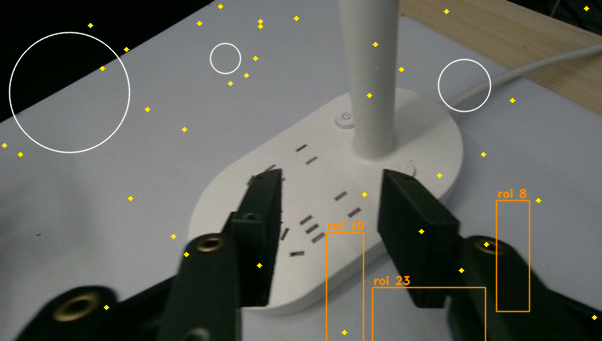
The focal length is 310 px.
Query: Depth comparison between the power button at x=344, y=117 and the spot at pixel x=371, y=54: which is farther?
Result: The power button at x=344, y=117.
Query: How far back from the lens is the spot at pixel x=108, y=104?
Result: 0.331 metres.
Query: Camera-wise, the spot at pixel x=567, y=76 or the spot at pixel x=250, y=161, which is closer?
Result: The spot at pixel x=250, y=161.
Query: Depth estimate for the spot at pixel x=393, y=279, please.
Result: 0.178 metres.
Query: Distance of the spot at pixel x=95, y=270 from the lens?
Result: 0.227 metres.
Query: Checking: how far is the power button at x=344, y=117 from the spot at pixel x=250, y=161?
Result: 0.069 metres.
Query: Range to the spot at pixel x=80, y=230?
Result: 0.250 metres.
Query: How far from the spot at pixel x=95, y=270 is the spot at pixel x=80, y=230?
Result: 0.044 metres.
